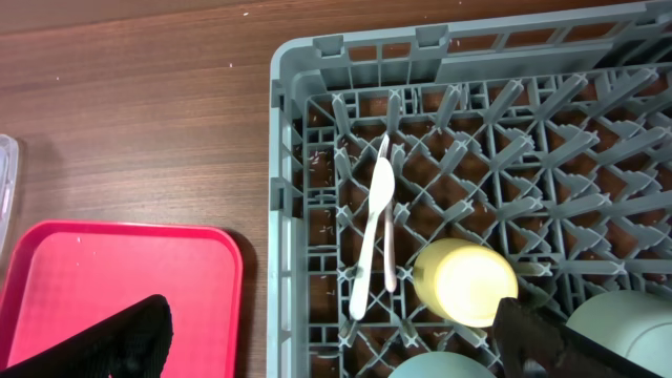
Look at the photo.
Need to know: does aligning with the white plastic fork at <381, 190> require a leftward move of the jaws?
no

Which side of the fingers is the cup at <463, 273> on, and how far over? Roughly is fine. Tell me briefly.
The off-center distance of the cup at <463, 273> from the gripper centerline is 9 centimeters right.

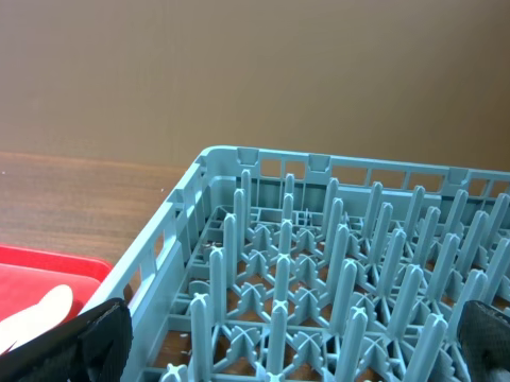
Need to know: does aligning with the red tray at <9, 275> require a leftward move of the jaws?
yes

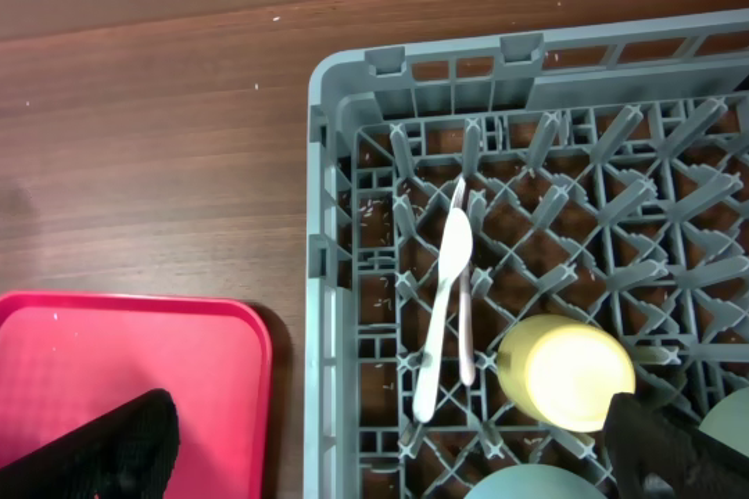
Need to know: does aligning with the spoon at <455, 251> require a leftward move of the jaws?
no

